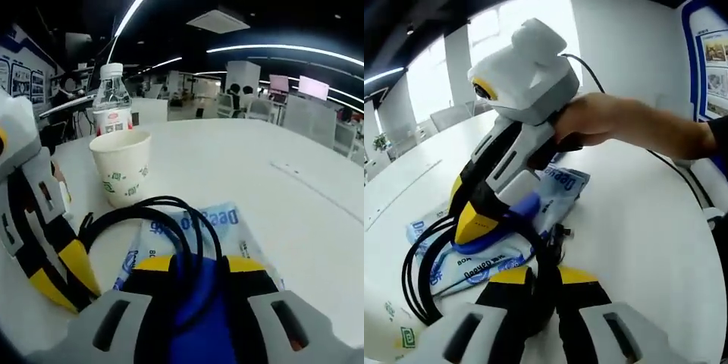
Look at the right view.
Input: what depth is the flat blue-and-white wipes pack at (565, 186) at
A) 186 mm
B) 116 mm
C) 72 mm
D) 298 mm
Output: A
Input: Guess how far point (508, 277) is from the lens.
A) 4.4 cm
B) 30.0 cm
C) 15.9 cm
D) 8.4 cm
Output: D
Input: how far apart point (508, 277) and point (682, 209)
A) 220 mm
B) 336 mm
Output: A
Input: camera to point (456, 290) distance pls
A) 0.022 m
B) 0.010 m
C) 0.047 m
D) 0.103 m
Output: D
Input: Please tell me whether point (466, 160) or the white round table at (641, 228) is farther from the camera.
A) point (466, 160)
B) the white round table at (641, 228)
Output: A
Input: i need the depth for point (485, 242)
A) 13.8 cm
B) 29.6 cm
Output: A
